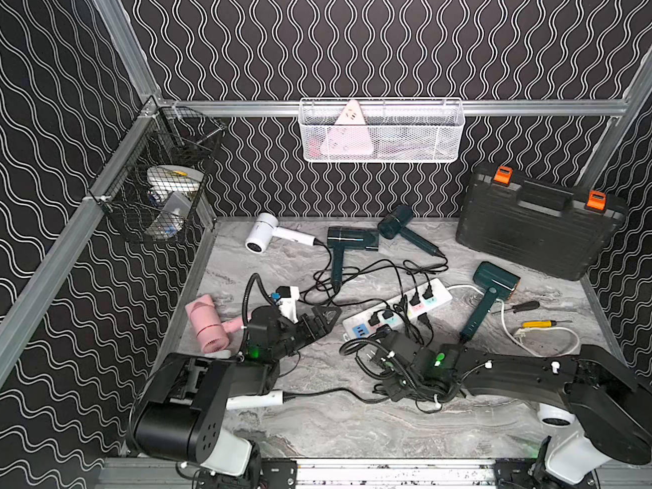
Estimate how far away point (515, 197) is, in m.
0.939
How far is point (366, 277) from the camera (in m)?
1.086
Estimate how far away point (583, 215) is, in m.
0.894
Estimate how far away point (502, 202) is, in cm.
96.0
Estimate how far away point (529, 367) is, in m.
0.519
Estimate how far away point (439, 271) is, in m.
1.087
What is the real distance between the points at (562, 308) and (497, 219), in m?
0.305
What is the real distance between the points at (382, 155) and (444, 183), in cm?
31.6
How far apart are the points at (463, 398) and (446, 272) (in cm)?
53.7
